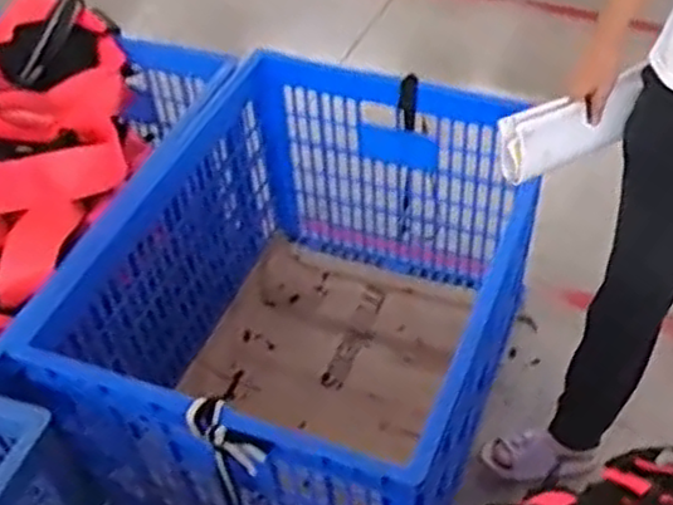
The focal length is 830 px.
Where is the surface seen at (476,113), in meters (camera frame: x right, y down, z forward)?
(0.267, -0.262, 1.584)

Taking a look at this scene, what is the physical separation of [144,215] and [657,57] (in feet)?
2.72

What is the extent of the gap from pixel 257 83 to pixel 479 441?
2.681 ft

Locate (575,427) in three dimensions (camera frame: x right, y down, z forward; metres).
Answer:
(0.436, 0.319, 1.466)

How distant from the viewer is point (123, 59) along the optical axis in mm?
1740

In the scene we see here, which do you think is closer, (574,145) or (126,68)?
(574,145)

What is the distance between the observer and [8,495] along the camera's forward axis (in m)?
1.06

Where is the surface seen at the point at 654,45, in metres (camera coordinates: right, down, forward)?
(0.455, -0.295, 1.180)

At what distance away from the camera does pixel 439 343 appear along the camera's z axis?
1725 mm

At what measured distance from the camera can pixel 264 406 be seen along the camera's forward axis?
1.66 meters

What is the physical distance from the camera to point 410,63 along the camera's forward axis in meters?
2.86

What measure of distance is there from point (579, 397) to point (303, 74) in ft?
2.65

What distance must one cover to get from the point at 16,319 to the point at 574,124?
86.2 cm

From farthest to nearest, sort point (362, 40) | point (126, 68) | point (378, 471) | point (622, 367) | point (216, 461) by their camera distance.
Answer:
point (362, 40)
point (126, 68)
point (622, 367)
point (216, 461)
point (378, 471)

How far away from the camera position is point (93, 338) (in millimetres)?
1340

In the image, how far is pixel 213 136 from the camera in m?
1.56

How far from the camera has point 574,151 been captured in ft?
4.11

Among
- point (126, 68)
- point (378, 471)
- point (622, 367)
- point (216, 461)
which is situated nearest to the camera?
point (378, 471)

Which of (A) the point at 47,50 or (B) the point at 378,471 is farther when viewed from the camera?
(A) the point at 47,50

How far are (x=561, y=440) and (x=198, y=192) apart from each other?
815 millimetres

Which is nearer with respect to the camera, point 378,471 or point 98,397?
point 378,471

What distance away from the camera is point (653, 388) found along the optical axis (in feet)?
5.58

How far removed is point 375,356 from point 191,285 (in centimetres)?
39.8
